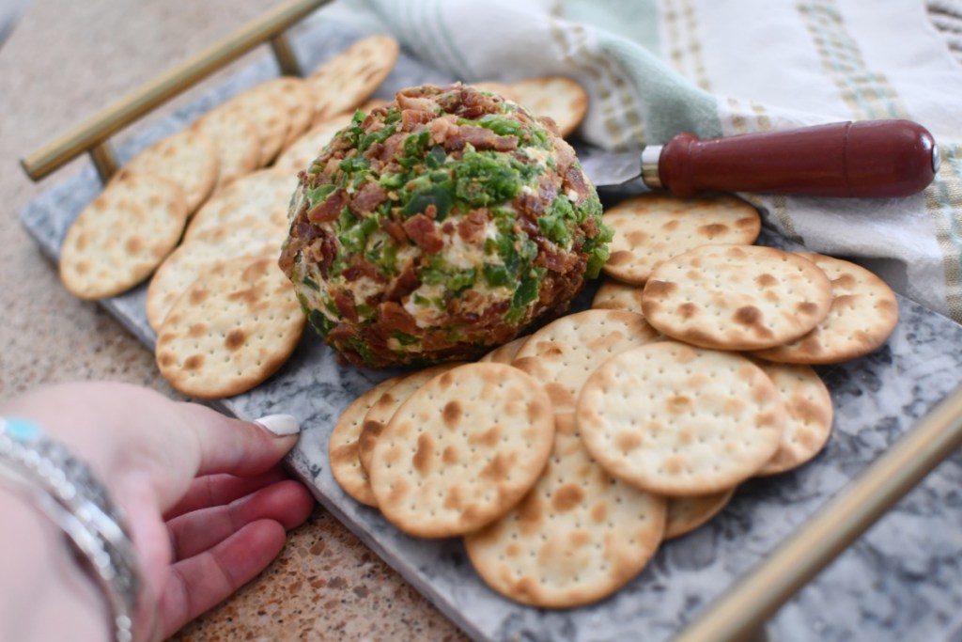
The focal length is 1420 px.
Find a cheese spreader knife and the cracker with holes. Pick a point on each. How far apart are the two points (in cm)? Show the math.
Cheese spreader knife: pixel (784, 161), depth ≈ 49.5 cm
Cracker with holes: pixel (680, 417), depth ≈ 43.3 cm
Offset across the image ≈ 9.6 cm
Depth offset = 49.5 - 43.3 = 6.2 cm
Straight-line distance = sqrt(offset across the image^2 + depth offset^2) = sqrt(9.6^2 + 6.2^2) = 11.4 cm
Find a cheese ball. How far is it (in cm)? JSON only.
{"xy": [441, 228], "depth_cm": 45.0}
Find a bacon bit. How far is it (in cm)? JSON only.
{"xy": [487, 138], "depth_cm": 46.1}
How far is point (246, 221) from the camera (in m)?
0.57
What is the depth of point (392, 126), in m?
0.47
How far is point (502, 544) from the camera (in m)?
0.43
